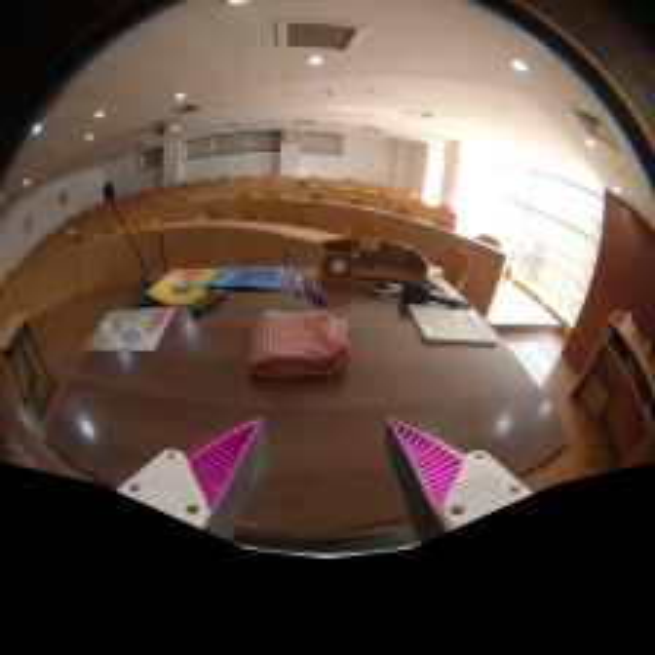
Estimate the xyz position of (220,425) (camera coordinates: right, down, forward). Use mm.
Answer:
(-178, 165, 378)

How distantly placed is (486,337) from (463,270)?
65.76 inches

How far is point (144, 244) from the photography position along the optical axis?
240.2 cm

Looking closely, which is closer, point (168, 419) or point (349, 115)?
point (168, 419)

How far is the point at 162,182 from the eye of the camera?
220.78 inches

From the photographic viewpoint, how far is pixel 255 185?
4438 mm

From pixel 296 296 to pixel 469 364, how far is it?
0.530 metres

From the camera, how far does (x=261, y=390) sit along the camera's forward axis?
1.495 ft

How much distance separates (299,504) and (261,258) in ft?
7.364

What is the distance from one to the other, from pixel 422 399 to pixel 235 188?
5.071m

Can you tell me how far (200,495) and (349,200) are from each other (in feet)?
13.653

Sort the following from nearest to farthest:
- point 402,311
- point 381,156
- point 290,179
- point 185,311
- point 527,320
point 185,311, point 402,311, point 527,320, point 290,179, point 381,156

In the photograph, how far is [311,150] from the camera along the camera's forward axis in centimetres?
593.3

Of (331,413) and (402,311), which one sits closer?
(331,413)

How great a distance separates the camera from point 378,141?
19.244ft

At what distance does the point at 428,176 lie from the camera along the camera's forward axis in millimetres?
5414

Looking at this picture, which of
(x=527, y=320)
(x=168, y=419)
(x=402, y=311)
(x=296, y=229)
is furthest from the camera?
(x=527, y=320)

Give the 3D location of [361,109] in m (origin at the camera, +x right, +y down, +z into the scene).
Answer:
(0.546, -3.555, 3.002)

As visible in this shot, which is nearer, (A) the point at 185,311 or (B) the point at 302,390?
(B) the point at 302,390

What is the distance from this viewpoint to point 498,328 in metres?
2.642

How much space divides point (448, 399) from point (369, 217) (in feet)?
9.382

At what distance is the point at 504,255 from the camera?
212.3cm

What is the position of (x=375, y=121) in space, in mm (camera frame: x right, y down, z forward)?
(949, -4064, 3758)
